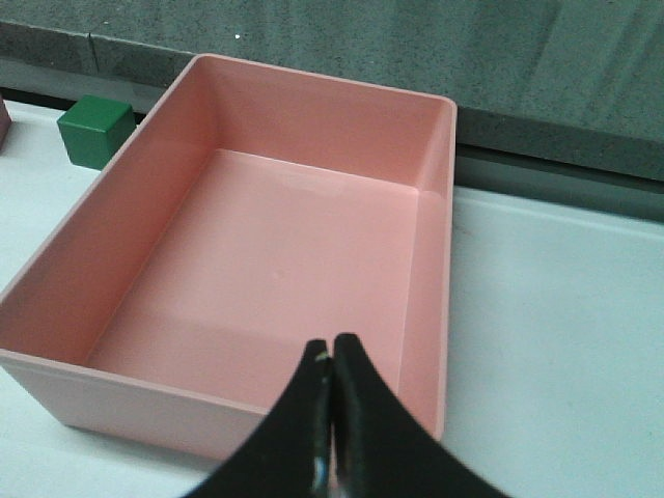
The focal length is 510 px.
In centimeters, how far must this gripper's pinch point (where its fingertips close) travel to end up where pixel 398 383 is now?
27.0

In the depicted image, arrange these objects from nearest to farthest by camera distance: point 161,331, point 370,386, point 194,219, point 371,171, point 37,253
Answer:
point 370,386, point 37,253, point 161,331, point 194,219, point 371,171

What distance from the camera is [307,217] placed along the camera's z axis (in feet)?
1.572

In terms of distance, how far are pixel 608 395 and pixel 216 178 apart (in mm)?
382

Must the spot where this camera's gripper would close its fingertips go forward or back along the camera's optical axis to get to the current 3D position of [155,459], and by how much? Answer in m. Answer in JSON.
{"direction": "forward", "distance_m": 0.203}

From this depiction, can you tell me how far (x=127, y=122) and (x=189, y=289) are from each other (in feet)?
0.632

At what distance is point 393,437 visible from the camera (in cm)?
7.4

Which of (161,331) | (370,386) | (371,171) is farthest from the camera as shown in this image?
(371,171)

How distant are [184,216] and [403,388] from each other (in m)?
0.245

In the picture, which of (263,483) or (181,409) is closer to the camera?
(263,483)

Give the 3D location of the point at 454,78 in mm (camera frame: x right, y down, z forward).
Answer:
(124, -155, 502)

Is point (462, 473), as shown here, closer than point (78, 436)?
Yes

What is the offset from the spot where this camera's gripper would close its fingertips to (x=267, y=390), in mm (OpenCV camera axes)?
(-46, 75, 240)

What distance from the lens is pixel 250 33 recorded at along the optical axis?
0.519m

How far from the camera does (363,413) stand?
0.081 metres

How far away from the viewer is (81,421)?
0.316 meters

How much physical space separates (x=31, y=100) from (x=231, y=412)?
18.67 inches

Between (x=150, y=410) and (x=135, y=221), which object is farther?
(x=135, y=221)

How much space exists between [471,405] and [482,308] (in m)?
0.090

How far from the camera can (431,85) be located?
488 mm

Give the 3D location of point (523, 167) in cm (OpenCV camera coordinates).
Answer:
(19.4, -6.9, 51.2)

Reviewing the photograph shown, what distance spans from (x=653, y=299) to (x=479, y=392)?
204mm

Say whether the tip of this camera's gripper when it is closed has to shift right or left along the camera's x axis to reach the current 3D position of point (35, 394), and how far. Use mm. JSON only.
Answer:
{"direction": "left", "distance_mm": 168}

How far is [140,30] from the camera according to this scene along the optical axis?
49.5 centimetres

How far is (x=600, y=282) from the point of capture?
1.525 feet

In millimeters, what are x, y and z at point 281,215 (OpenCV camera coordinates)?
(-44, -20, 477)

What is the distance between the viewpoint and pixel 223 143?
529 millimetres
